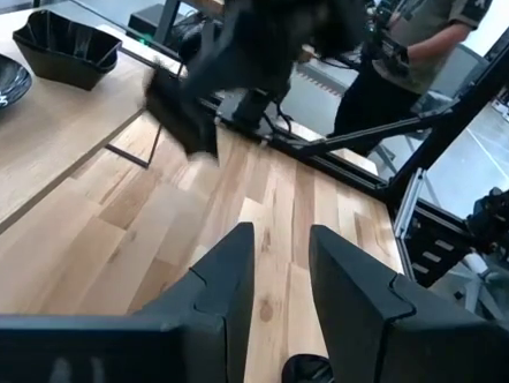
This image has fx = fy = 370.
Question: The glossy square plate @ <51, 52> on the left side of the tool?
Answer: yes

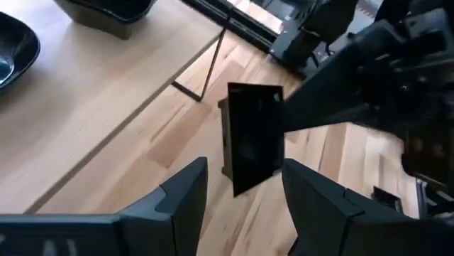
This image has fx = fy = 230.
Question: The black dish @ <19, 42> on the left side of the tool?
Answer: yes

